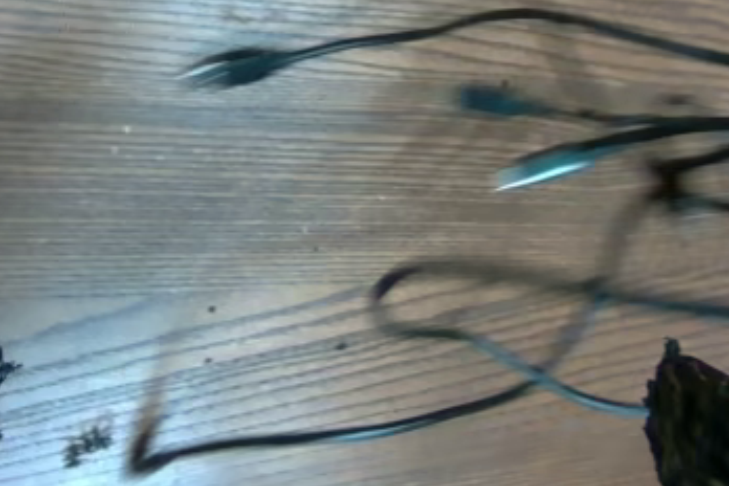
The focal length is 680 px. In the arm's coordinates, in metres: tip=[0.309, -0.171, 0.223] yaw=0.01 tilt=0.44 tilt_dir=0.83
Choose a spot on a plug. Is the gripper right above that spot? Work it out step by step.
Plug: pixel (235, 68)
Going straight down, the gripper lands at: (174, 147)
Offset right in the image ≈ 0.028 m
Offset up in the image ≈ 0.037 m
Image right, in the arm's axes = (cos(yaw), sin(yaw)) = (cos(0.01), sin(0.01)) = (1.000, 0.010)
Image up, in the arm's axes = (-sin(yaw), cos(yaw)) = (-0.010, 1.000)
Move = offset right × image right + offset up × image up = 0.028 × (1.000, 0.010) + 0.037 × (-0.010, 1.000) = (0.028, 0.037) m
Target = tip + move = (0.309, -0.171) + (0.028, 0.037) = (0.337, -0.134) m
Distance to move = √(0.028² + 0.037²) = 0.046 m
Lined up (within 0.02 m)? 0.046 ≥ 0.02, so no
